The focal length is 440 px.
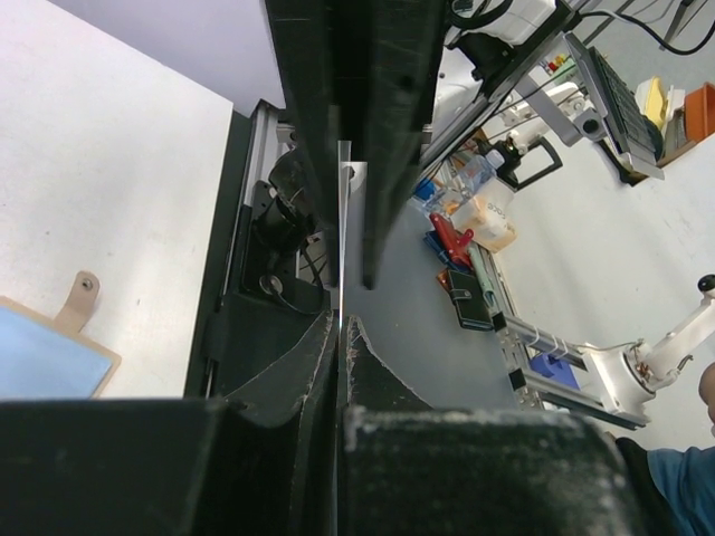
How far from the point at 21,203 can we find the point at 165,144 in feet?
0.653

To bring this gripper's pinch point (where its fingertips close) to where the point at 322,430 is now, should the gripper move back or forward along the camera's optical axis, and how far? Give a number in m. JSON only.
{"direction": "back", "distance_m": 0.108}

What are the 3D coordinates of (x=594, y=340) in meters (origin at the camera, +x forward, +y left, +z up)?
(2.172, -1.194, -0.334)

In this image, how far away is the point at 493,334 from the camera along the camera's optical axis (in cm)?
79.9

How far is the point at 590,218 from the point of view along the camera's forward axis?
8.025ft

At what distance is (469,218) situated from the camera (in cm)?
90.7

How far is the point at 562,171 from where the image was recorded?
270.9cm

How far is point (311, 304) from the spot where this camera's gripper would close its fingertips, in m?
0.407

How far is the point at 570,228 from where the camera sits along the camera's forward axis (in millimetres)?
2525

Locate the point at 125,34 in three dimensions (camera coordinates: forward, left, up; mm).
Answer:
(640, 338, 352)

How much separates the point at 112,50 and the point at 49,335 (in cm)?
44.3

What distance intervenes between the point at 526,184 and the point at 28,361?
195.1 cm

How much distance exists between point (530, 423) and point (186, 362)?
1.387 ft

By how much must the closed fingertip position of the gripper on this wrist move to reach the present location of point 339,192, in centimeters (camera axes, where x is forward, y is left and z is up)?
(2.6, 0.1, 4.9)

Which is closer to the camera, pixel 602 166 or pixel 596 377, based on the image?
pixel 596 377

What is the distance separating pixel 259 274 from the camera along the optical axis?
20.58 inches

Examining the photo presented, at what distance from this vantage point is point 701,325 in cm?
78.9

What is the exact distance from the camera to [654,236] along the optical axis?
2.137 m

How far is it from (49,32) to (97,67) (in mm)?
62

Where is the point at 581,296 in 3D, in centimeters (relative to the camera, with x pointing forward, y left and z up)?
(231.4, -119.9, -12.5)

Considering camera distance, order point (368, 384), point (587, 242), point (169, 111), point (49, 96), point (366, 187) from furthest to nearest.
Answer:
point (587, 242) → point (169, 111) → point (49, 96) → point (366, 187) → point (368, 384)

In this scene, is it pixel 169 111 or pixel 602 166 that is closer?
pixel 169 111

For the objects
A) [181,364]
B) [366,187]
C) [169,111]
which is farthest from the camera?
[169,111]

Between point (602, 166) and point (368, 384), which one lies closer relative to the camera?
point (368, 384)

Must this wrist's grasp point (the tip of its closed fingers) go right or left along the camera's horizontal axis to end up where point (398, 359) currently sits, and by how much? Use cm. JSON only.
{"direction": "right", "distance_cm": 6.4}

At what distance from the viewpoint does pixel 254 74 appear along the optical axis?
2.312 feet
